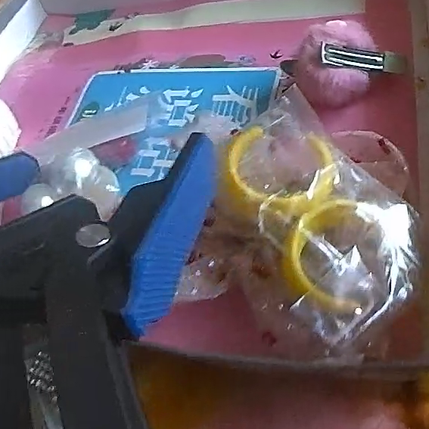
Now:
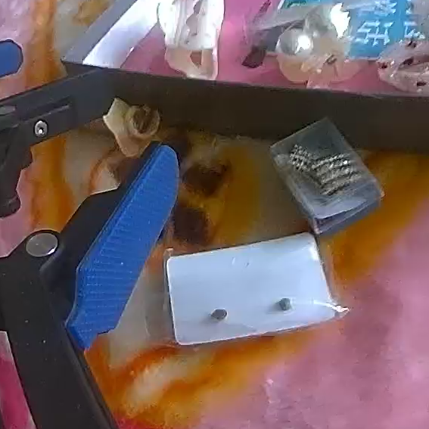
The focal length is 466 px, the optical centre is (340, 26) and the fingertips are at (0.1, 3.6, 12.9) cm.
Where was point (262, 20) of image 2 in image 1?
[49, 142]
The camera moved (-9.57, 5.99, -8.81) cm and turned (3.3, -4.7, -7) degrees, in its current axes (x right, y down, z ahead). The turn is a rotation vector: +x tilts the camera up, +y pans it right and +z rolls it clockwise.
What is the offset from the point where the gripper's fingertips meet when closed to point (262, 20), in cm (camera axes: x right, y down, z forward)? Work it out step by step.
Same point in image 1: (49, 142)
Lens distortion: too large to triangulate
Depth: about 31.5 cm
Right of the camera = (x - centre x) * depth / focal length = (262 - 340) * 31.5 / 466 = -5.3 cm
Down from the camera = (y - centre y) * depth / focal length = (20 - 26) * 31.5 / 466 = -0.4 cm
From the fingertips = (right, down, depth) - fingertips = (-5.3, -0.4, 31.5) - (0.1, 3.6, 12.9) = (-5.4, -4.0, 18.6) cm
Between the fingers? no
